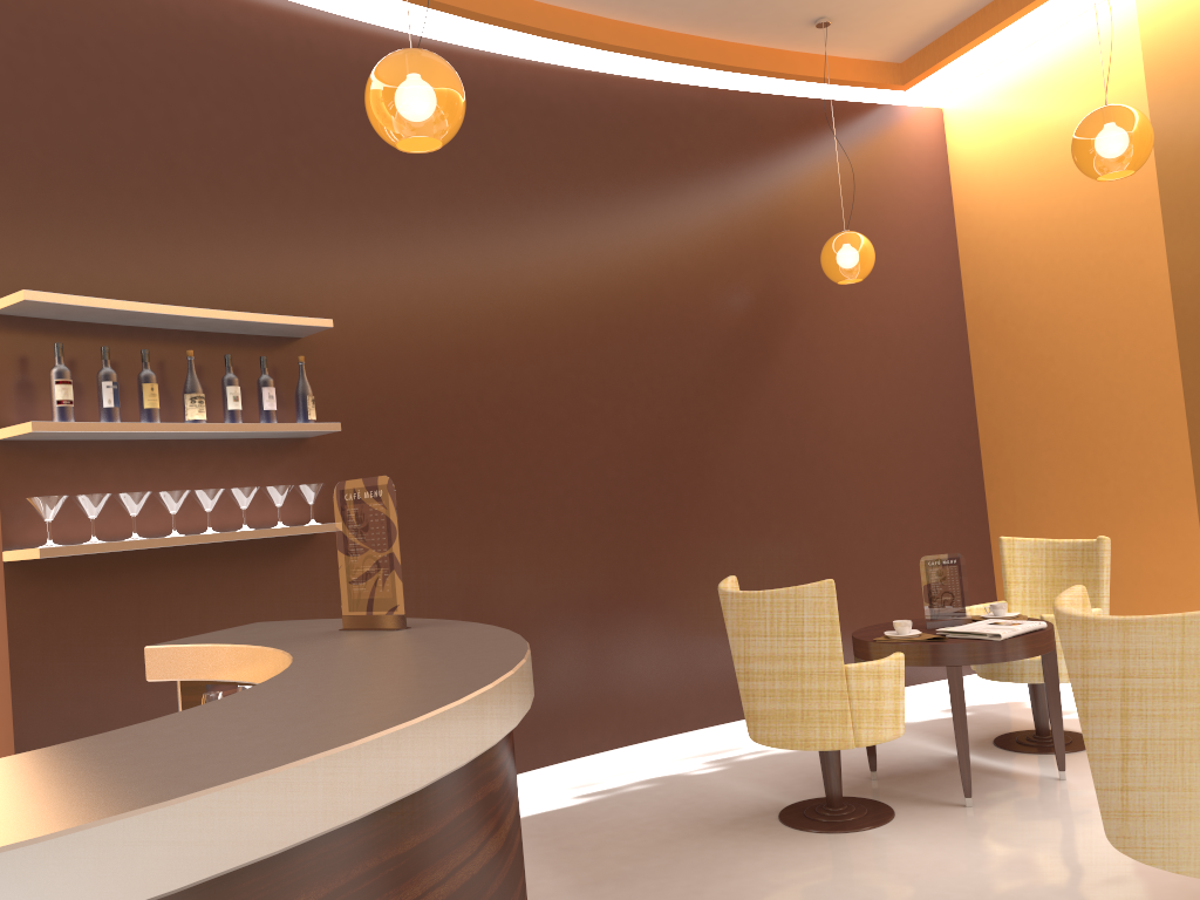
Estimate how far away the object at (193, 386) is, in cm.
408.6
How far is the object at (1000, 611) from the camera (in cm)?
488.3
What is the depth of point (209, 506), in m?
4.014
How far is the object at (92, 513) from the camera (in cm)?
372.3
